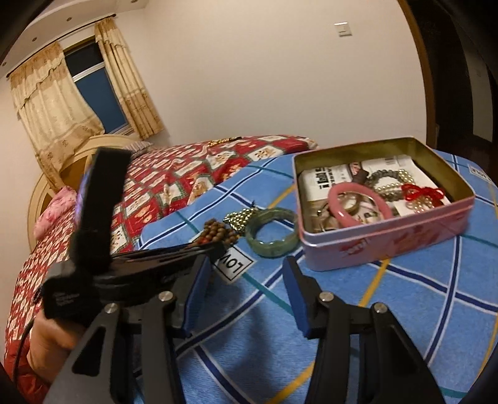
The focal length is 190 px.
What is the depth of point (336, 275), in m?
0.15
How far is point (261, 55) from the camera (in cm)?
106.9
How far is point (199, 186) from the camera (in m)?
0.38
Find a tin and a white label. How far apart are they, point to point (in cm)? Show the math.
Tin: at (389, 239), depth ≈ 12.1 cm
White label: at (233, 264), depth ≈ 19.7 cm
Offset in the image plane ≈ 13.4 cm
Depth offset = 19.7 - 12.1 = 7.6 cm
Distance = sqrt(offset in the image plane^2 + depth offset^2) = sqrt(13.4^2 + 7.6^2) = 15.4 cm
